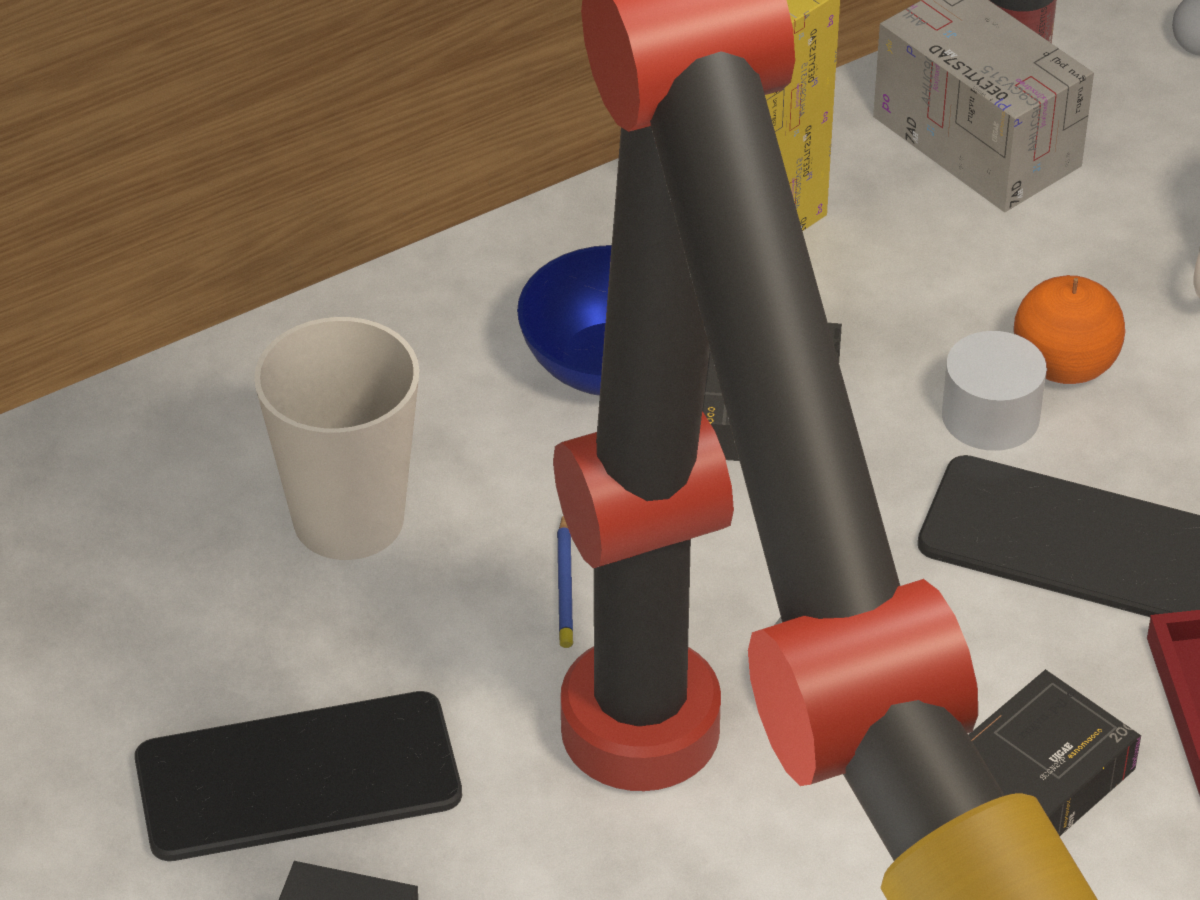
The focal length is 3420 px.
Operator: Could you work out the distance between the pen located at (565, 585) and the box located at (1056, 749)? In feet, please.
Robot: ~0.9 ft
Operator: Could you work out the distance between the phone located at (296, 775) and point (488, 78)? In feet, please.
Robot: ~5.4 ft
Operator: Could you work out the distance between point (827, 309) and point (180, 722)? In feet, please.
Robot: ~1.5 ft
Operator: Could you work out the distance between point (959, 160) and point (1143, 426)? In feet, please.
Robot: ~0.8 ft
